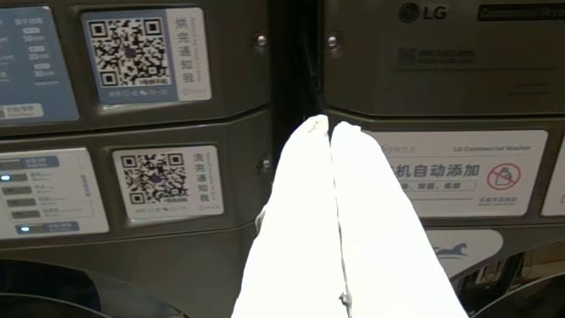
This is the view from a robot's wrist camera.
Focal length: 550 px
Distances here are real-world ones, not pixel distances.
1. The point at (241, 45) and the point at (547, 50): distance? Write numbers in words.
Twenty-six centimetres.
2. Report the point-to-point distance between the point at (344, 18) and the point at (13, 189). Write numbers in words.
Thirty-five centimetres.
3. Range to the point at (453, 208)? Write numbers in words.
Fifty-seven centimetres.
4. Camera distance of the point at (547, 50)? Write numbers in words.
Forty-seven centimetres.
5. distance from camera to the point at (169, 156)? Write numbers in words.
Fifty-three centimetres.
